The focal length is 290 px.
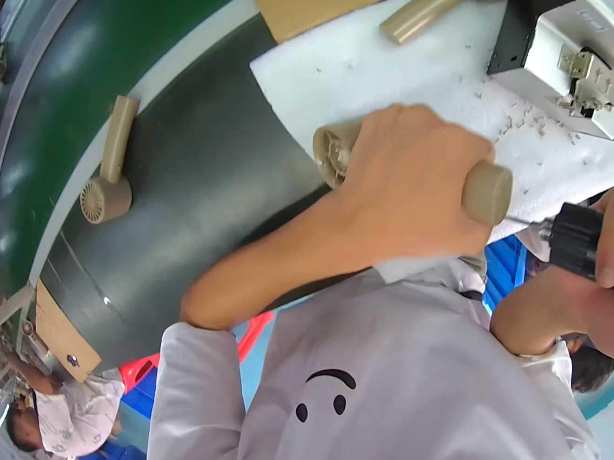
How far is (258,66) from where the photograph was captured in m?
0.243

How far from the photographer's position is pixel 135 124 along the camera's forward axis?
294 mm

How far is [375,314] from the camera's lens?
282 millimetres

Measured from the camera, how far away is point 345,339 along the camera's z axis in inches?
10.11

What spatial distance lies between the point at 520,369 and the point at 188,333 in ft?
1.103

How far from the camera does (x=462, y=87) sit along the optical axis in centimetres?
21.5

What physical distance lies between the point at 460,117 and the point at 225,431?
1.092ft

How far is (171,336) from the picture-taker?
0.788 ft

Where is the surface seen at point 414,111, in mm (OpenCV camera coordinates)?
(53, -62, 131)

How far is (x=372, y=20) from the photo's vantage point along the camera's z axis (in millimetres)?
208

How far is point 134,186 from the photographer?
0.326m

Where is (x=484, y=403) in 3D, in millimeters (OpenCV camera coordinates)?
(143, 146, 171)

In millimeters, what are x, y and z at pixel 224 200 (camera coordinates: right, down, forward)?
(-92, -33, 306)

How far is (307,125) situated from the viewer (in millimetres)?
258
